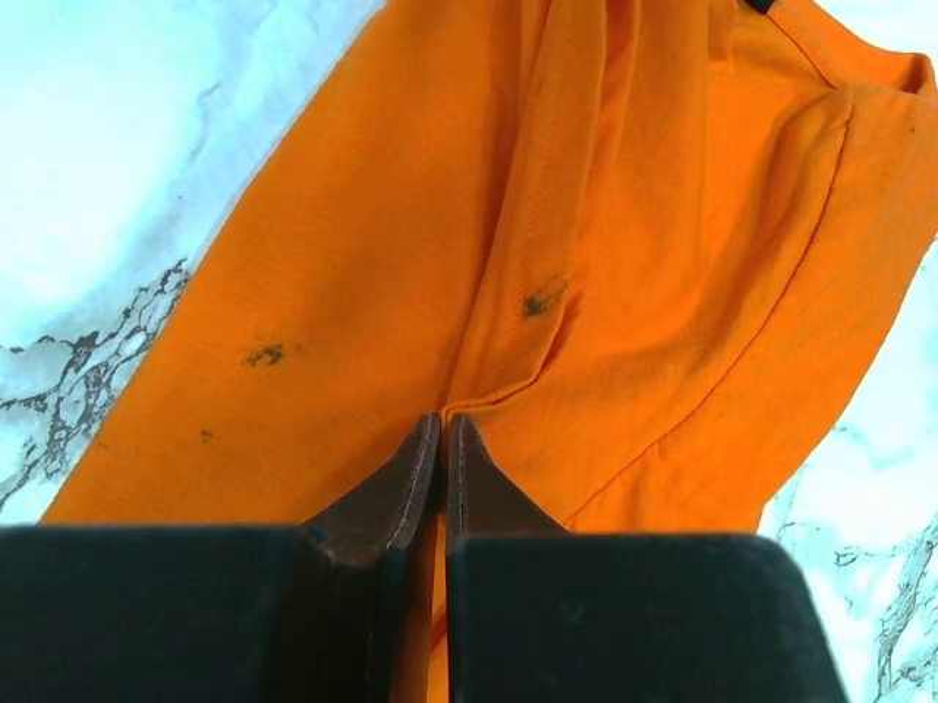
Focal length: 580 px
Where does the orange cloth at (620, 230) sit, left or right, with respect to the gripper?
Looks like right.
